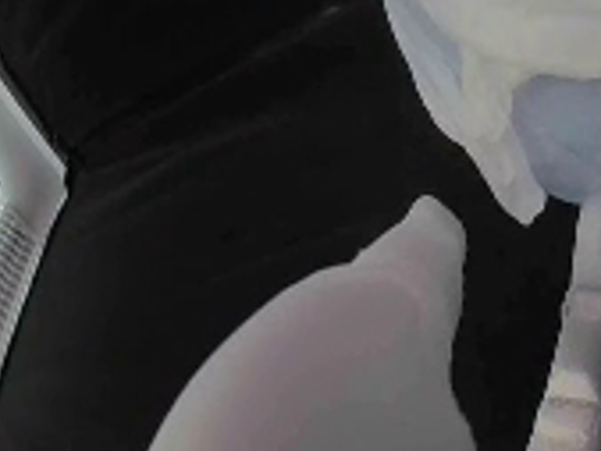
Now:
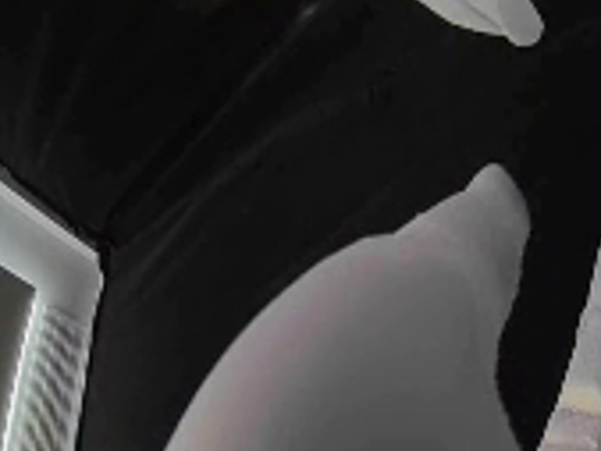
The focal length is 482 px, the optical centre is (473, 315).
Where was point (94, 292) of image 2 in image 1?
[54, 207]
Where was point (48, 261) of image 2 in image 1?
[16, 159]
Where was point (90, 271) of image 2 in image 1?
[55, 184]
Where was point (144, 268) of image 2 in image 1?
[111, 199]
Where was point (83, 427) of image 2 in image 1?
[16, 340]
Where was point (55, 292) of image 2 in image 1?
[16, 194]
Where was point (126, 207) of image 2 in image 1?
[106, 133]
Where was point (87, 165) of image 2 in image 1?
[77, 77]
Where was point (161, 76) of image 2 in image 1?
[171, 20]
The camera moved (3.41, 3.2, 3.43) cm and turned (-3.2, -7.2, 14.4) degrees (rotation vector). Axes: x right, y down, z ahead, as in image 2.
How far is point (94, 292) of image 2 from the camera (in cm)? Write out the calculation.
In image 1: (54, 207)
Lens distortion: too large to triangulate
Estimated depth: about 130.8 cm
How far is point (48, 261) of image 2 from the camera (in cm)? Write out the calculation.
In image 1: (16, 159)
Lens distortion: too large to triangulate
Estimated depth: about 117.3 cm
